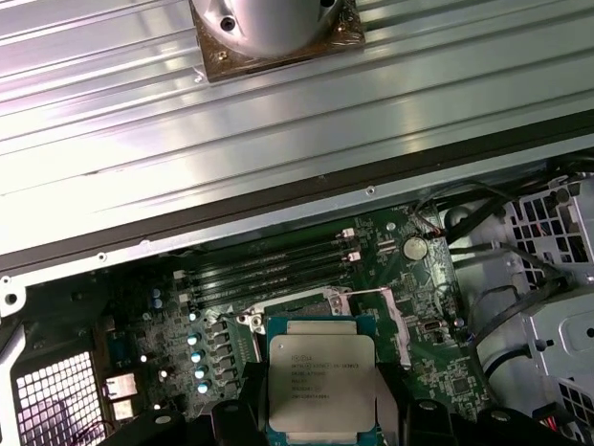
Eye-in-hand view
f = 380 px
1. In this picture, how far from the camera is point <338, 279>?
Roughly 329 mm
2. Judging from the image, how far is point <338, 279> from the cpu @ <314, 379>?
Roughly 182 mm
3. Is point <309, 407> further away from the camera than point <209, 332>? True or false?
False
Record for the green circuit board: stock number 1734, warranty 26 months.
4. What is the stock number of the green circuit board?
1734
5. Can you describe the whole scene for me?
An open computer case shows a green circuit board with memory slots, cables and metal vents. A processor is held by dark gripper fingers at the bottom of the view. A large ridged metal panel with a round metal piece on it fills the upper part.
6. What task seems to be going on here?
A gripper seems to be holding a processor over an open computer, either to fit it or to take it out.
7. Which lies at the greater depth: point <271, 91> or the cpu @ <314, 379>?
Point <271, 91>
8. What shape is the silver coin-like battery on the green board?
It is round, like a small disc.
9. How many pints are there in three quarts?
There are six pints in three quarts.
